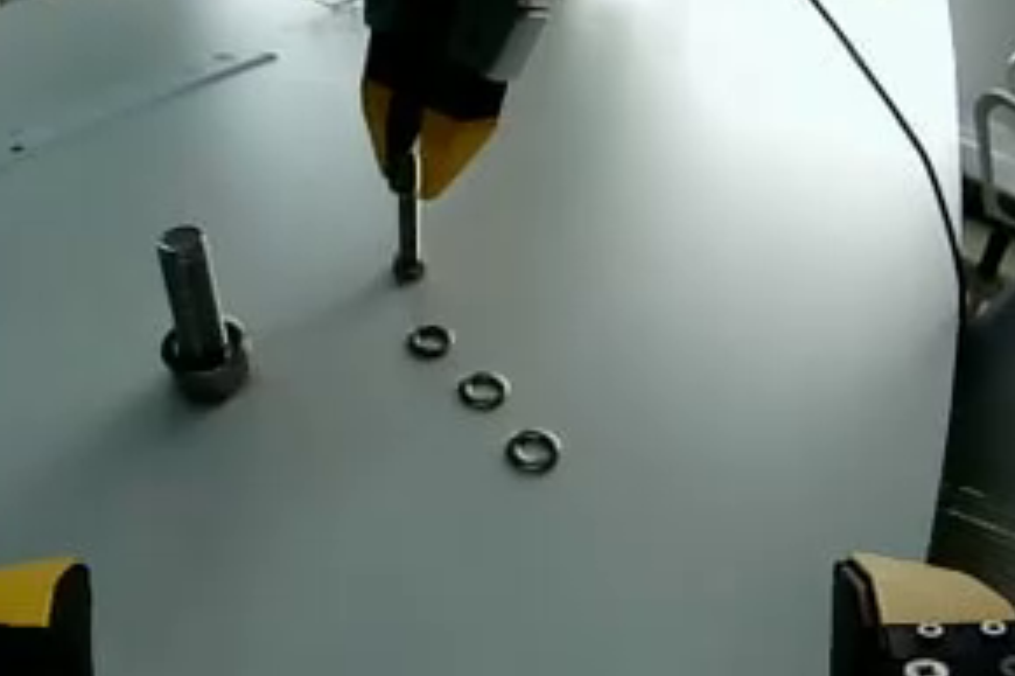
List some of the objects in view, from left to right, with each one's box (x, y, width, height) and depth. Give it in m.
- metal bolt: [158, 224, 70, 144], 0.256 m
- small metal ring: [504, 427, 56, 49], 0.268 m

